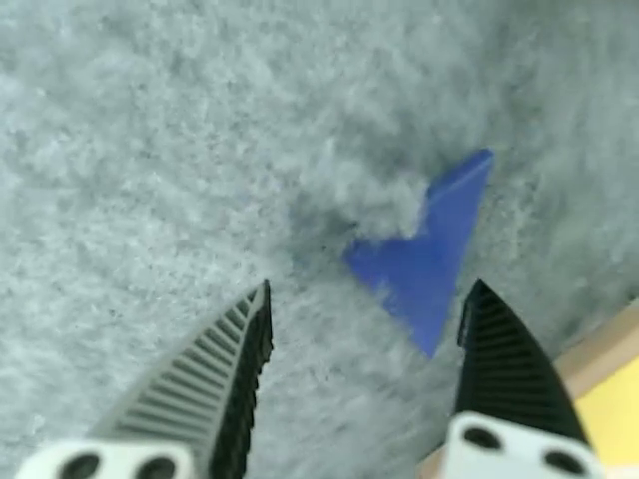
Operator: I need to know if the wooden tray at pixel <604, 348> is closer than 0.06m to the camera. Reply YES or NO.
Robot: NO
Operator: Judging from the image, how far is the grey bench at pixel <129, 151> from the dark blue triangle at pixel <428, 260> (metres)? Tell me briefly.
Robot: Estimated: 0.09m.
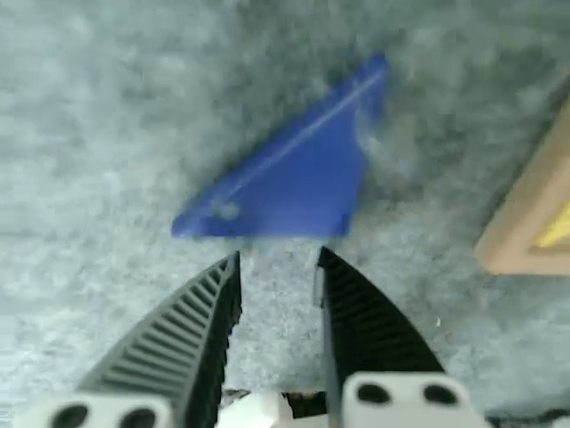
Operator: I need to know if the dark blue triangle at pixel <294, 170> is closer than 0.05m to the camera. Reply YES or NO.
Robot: NO
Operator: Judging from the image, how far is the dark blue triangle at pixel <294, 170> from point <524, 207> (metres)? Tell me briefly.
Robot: Estimated: 0.07m.
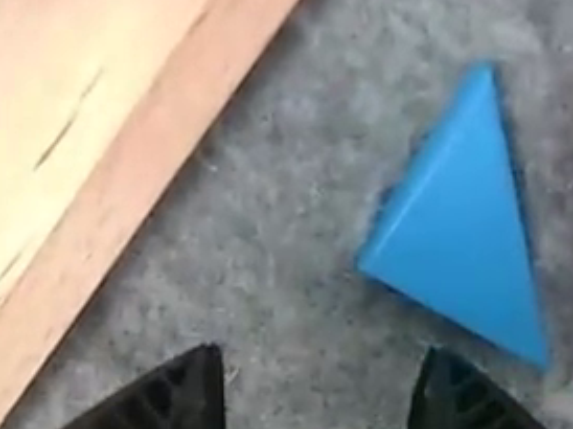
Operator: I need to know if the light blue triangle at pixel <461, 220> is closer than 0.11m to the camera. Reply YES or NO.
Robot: NO
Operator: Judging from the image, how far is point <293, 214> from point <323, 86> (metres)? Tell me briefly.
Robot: Estimated: 0.02m.
